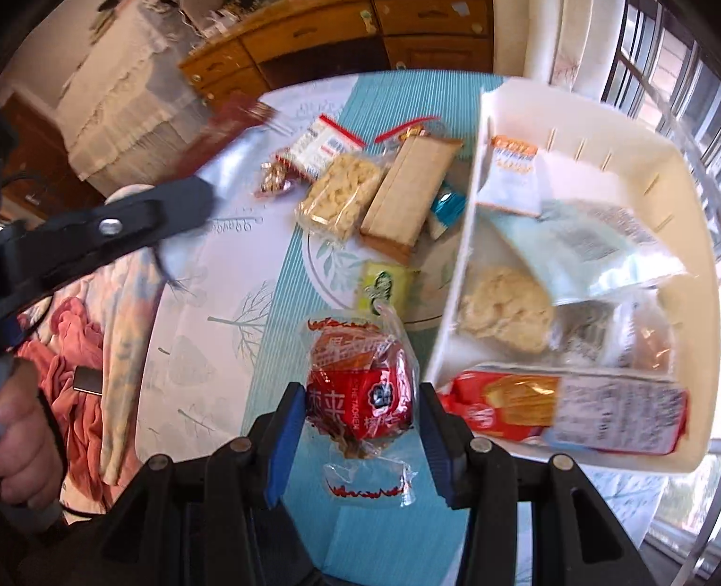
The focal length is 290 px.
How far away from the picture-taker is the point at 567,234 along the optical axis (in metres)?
0.161

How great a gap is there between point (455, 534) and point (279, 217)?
372 mm

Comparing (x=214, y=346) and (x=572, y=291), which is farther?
(x=214, y=346)

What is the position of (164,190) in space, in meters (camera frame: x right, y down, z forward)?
(-0.064, -0.035, 0.075)

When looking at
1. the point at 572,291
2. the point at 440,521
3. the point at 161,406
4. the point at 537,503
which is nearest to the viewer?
the point at 537,503

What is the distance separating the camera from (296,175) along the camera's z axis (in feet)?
0.997

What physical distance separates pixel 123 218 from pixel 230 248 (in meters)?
0.281

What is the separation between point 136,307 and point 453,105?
0.719 meters

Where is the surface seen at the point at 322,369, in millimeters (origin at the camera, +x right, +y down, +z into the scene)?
(-15, 30, 111)

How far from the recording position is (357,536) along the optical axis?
19.1 cm

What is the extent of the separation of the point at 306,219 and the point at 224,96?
120.2 centimetres

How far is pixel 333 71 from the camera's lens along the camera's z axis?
110.8cm

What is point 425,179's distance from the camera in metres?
0.243

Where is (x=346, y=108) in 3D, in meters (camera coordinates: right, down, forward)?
(-0.021, -0.273, 0.363)

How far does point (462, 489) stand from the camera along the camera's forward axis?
0.061 m

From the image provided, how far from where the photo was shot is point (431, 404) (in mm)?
98

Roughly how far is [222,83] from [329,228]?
3.912 feet

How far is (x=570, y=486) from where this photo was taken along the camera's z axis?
49 millimetres

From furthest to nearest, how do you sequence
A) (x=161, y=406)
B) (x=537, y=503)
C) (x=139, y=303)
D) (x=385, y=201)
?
(x=139, y=303), (x=161, y=406), (x=385, y=201), (x=537, y=503)

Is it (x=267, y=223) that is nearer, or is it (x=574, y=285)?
(x=574, y=285)

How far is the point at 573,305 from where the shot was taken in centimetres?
17.9

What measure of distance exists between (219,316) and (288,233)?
123 mm

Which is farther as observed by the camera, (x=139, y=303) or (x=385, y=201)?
(x=139, y=303)
